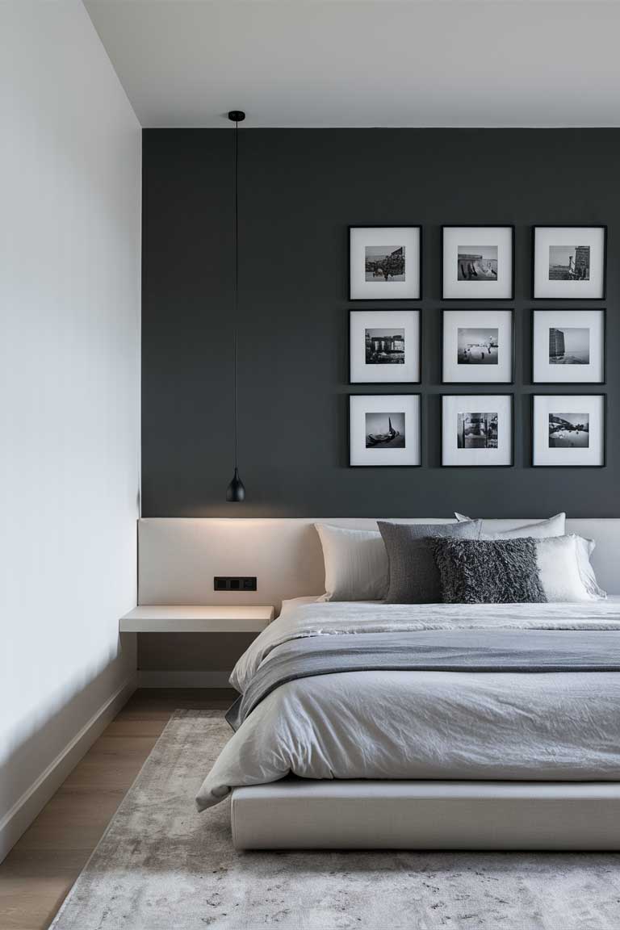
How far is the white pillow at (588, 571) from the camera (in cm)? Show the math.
Endpoints: (582, 537), (596, 599)
Actual span ≈ 31.5 cm
Apparent span = √((596 - 582)² + (599 - 537)²) = 64 px
Focal length ≈ 820 px
Depth = focal length × actual span / apparent span = 820 × 31.5 / 64 = 403.6 cm
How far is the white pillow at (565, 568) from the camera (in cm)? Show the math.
Endpoints: (536, 541), (603, 595)
Actual span ≈ 40.2 cm
Apparent span = √((603 - 536)² + (595 - 541)²) = 86 px
Depth = focal length × actual span / apparent span = 820 × 40.2 / 86 = 383.3 cm
